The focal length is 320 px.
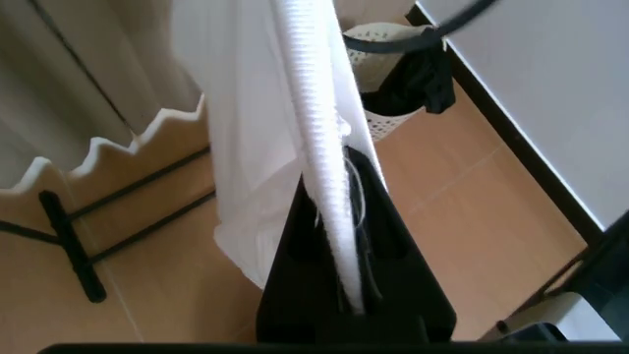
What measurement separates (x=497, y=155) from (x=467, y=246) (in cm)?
48.2

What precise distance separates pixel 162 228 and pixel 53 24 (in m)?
0.668

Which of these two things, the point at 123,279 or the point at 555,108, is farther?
the point at 555,108

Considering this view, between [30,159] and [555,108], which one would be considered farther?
[555,108]

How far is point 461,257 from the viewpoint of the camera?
1.266m

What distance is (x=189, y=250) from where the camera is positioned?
1103 mm

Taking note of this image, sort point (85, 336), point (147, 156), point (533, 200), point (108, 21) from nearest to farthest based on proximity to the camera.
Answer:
point (108, 21) < point (85, 336) < point (147, 156) < point (533, 200)

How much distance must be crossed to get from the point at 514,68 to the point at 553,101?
0.204m

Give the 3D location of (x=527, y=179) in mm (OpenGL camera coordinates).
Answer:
(970, -10, -1457)

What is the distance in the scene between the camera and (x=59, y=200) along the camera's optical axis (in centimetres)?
107.9

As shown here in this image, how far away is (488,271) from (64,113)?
5.143ft

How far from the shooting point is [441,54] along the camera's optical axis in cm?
107.4

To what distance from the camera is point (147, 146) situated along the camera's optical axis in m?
1.201

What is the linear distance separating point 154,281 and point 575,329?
1.080 meters

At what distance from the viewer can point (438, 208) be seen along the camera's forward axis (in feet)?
4.357

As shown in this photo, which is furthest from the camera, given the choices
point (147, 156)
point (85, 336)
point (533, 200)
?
point (533, 200)

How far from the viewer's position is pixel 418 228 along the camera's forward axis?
4.203 ft

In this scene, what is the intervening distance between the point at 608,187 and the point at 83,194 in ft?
6.441

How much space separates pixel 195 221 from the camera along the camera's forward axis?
1.140 metres

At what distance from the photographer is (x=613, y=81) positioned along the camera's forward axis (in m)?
1.088

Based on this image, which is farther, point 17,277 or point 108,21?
point 17,277

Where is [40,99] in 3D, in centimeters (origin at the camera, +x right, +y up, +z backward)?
(-73.0, 20.7, -85.4)

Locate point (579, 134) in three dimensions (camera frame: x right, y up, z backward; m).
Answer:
(1.040, 0.168, -1.256)
